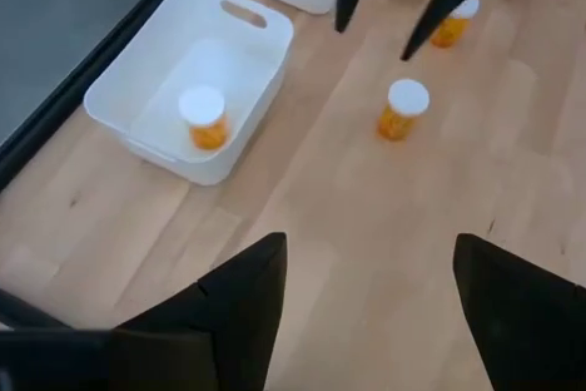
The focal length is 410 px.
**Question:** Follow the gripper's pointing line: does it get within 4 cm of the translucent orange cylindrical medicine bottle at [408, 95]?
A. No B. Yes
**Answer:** A. No

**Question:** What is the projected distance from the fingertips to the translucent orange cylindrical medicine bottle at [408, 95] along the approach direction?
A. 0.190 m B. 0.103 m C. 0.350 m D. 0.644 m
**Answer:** C. 0.350 m

